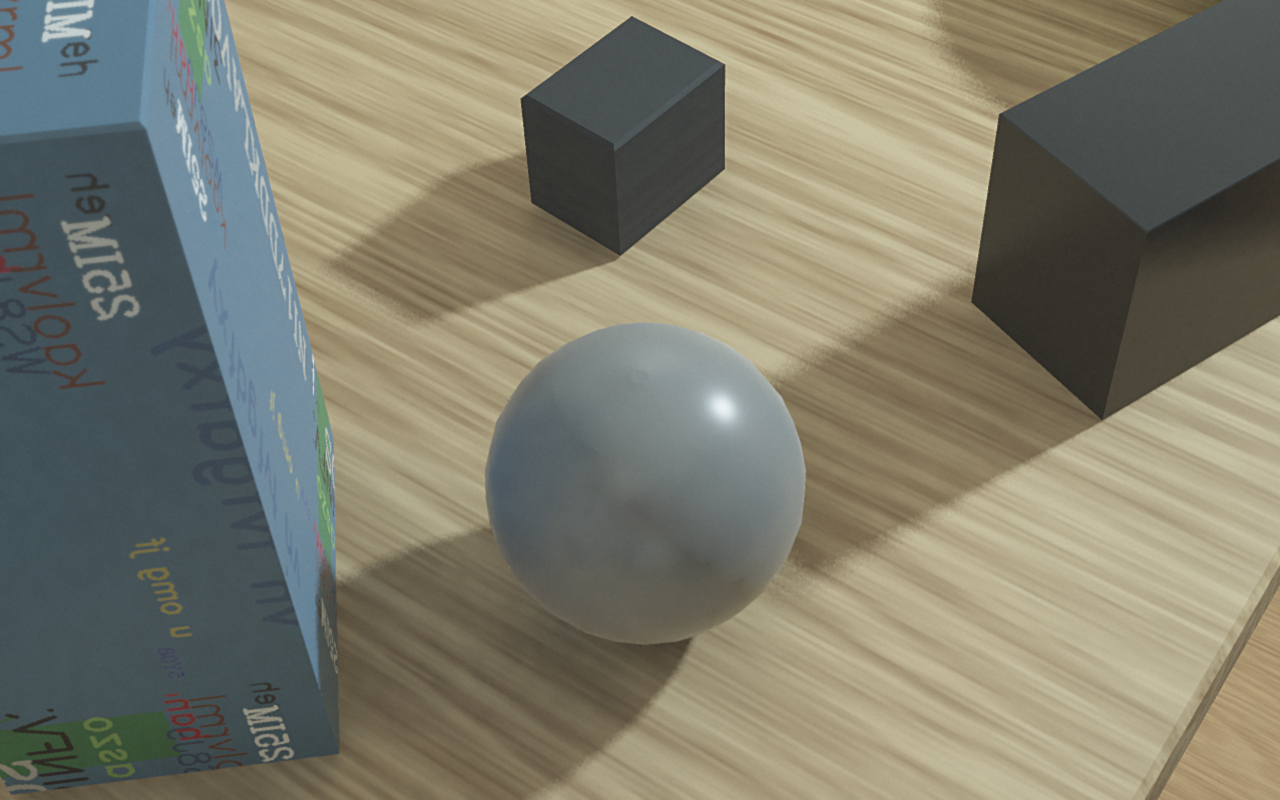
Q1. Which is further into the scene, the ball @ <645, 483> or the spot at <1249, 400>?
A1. spot at <1249, 400>

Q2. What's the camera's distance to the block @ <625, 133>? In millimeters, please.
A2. 452

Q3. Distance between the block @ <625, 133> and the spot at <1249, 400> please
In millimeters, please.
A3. 162

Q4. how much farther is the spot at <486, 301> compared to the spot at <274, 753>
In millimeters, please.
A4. 88

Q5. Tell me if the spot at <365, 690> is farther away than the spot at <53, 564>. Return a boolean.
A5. True

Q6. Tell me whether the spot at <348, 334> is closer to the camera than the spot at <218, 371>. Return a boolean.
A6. False

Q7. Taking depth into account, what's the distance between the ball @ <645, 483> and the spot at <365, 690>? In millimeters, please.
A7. 86

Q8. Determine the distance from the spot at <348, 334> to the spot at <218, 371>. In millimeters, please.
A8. 170

